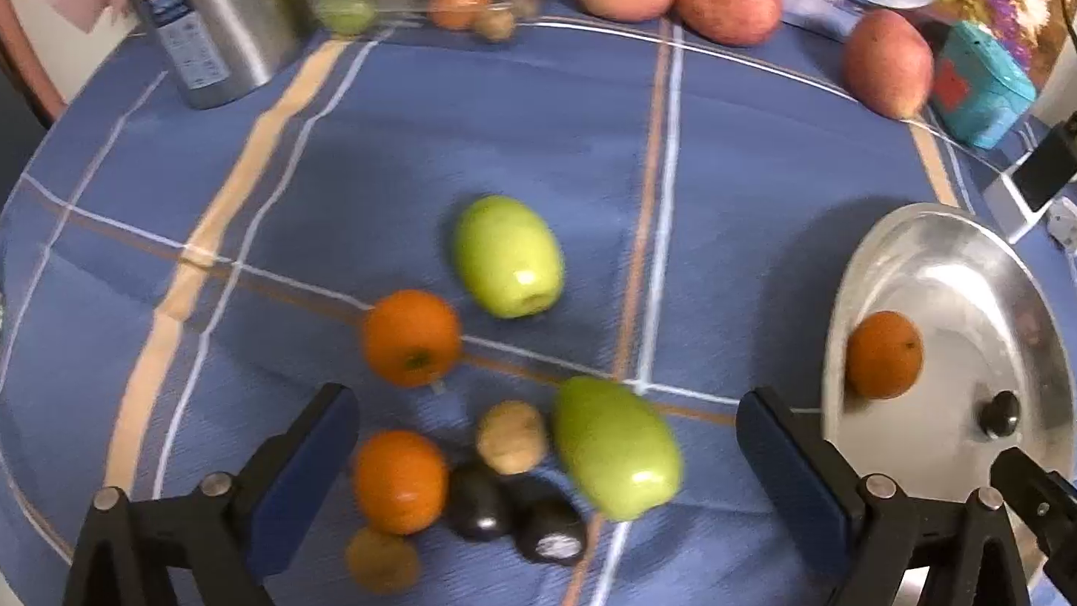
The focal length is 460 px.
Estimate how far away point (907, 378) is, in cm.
14.0
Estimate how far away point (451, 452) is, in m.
0.156
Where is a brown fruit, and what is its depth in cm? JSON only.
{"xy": [883, 355], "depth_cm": 14.6}
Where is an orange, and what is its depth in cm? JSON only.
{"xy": [410, 332], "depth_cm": 15.0}
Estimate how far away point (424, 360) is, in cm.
15.0
